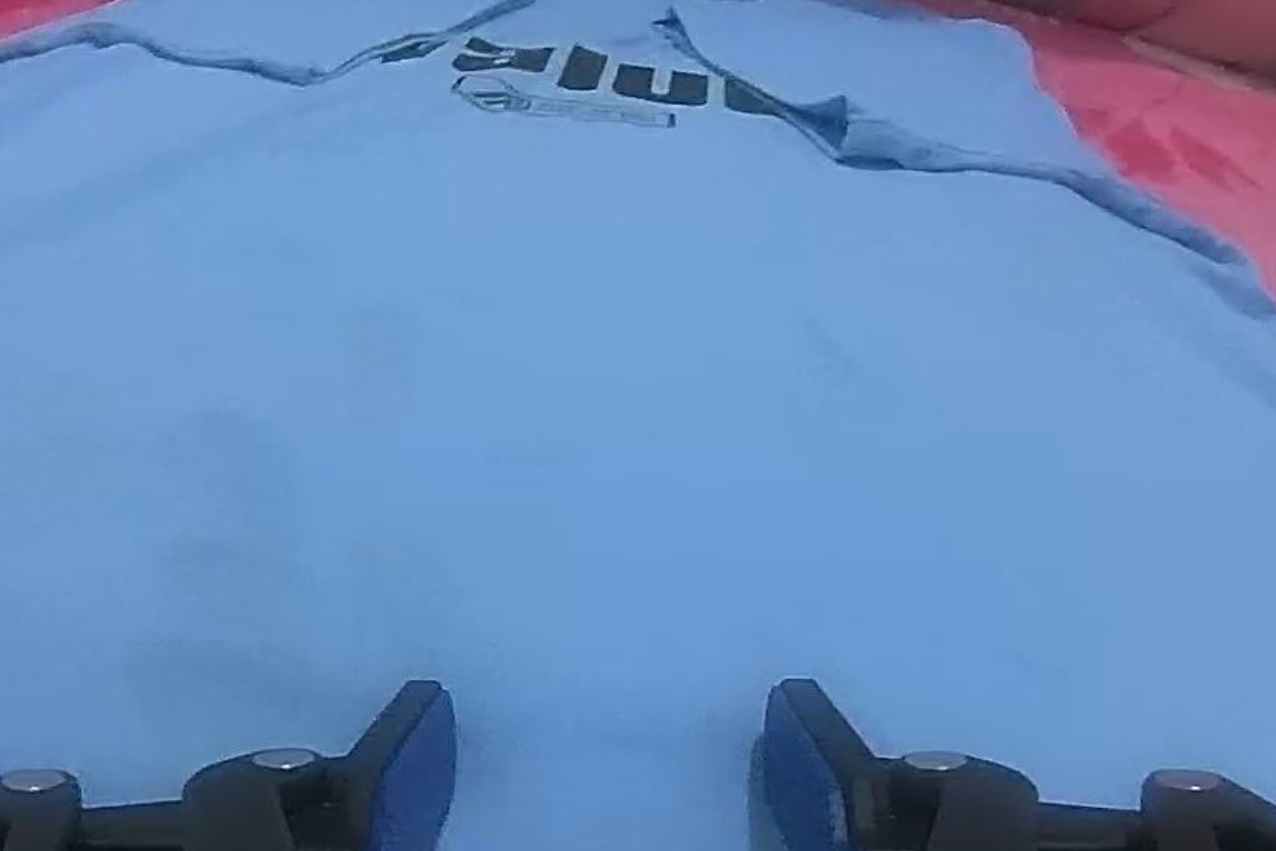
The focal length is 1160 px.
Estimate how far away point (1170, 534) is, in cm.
21.3
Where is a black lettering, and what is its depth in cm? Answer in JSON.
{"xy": [687, 86], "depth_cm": 42.1}
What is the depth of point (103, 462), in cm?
18.7
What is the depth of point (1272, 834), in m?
0.076
